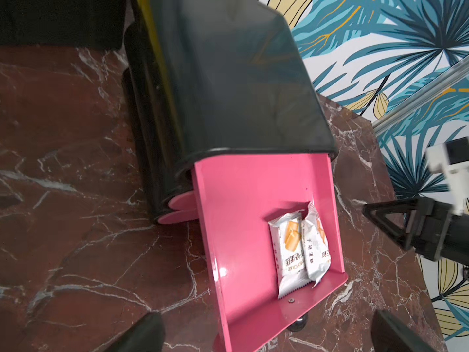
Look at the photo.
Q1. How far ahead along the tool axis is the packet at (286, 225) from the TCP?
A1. 14.0 cm.

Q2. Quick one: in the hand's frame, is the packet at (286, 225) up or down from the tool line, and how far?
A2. You'd move 4.9 cm down.

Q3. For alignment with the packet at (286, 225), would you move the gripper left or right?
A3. My answer: right.

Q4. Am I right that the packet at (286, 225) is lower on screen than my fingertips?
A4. No.

